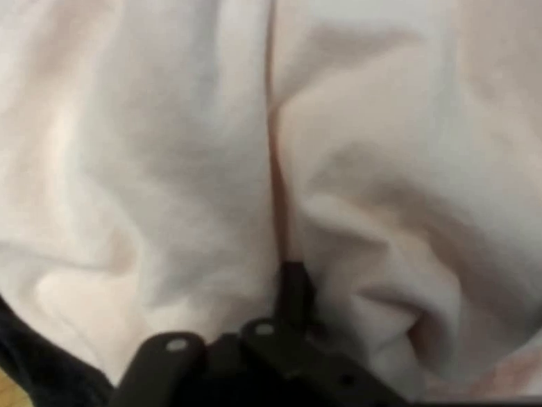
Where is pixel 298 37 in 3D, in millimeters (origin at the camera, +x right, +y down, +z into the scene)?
(7, -41, 126)

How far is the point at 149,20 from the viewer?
0.129 metres

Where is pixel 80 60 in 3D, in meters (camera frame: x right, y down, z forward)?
(-0.048, -0.037, 0.140)

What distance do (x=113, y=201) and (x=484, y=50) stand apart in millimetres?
103

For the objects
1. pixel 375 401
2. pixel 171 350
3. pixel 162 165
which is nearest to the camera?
pixel 375 401

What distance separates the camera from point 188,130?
0.131 m

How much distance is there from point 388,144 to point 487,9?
4.2 centimetres

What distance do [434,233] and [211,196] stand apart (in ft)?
0.191

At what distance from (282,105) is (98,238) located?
0.061 meters

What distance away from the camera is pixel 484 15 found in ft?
0.401

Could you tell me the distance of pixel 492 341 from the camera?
13.6 centimetres

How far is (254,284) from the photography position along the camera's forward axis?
0.466 feet

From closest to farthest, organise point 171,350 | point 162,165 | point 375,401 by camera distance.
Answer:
point 375,401, point 171,350, point 162,165

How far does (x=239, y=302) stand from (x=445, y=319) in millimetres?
57

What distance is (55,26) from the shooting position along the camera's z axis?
14.0 centimetres

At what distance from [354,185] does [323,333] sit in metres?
0.045

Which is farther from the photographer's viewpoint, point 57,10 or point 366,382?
point 57,10

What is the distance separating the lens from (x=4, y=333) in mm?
206

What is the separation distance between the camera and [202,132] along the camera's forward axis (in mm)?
130

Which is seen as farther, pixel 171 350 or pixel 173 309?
pixel 173 309

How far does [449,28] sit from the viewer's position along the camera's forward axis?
12.1cm

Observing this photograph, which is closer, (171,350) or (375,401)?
(375,401)

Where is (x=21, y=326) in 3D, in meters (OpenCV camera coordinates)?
(-0.091, 0.046, 0.202)
